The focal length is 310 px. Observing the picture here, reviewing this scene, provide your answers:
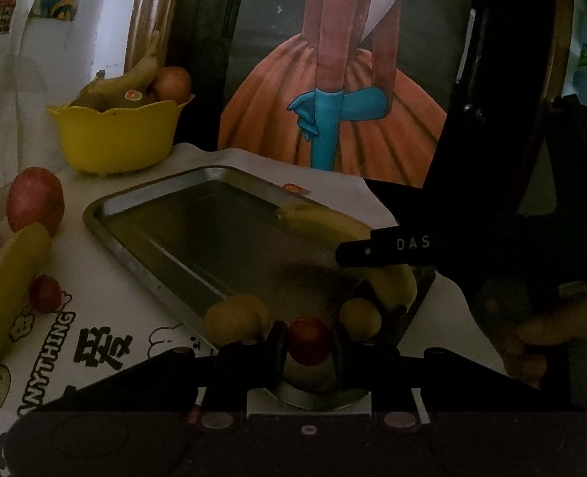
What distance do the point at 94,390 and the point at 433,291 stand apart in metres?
0.264

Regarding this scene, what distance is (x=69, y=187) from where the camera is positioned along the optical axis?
12.63 inches

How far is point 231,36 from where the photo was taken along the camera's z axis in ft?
1.975

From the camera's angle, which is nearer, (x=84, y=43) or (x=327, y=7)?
(x=84, y=43)

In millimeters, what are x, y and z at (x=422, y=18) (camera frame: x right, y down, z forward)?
(325, -580, 612)

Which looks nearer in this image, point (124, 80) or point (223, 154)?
point (124, 80)

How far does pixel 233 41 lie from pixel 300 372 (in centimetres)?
70.9

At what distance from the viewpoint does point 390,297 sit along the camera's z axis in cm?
19.5

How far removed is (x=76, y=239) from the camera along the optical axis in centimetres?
23.6

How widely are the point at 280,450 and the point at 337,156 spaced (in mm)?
796

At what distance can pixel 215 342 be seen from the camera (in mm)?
150

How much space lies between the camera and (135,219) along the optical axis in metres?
0.281

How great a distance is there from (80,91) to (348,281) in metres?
0.511

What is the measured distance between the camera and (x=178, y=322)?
0.183 metres

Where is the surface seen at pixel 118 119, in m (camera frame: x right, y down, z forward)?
(-0.201, -0.138, 0.298)

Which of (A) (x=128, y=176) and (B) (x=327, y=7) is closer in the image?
(A) (x=128, y=176)

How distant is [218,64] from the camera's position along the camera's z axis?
0.633 meters

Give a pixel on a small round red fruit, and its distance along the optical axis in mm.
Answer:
(309, 340), 138 mm
